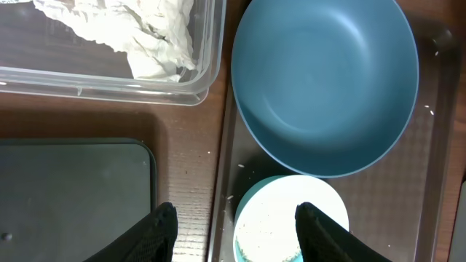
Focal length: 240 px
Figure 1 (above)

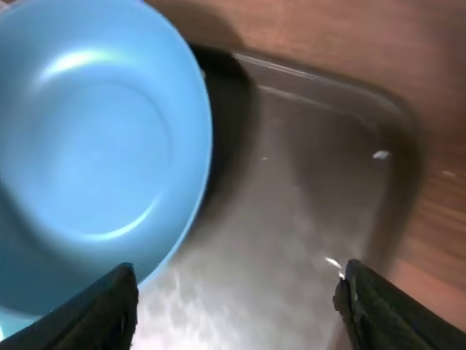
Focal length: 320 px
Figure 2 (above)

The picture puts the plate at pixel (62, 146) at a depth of 24 centimetres.
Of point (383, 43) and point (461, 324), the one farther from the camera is point (383, 43).
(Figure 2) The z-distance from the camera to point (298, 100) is 21 centimetres.
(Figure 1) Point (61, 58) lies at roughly 22 centimetres from the camera.
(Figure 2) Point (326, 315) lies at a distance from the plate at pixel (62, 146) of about 22 centimetres.
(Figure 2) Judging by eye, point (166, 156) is 22 centimetres from the camera.
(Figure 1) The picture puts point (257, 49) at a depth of 25 centimetres.
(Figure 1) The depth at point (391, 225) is 31 centimetres.
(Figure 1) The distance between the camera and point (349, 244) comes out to 6 centimetres.
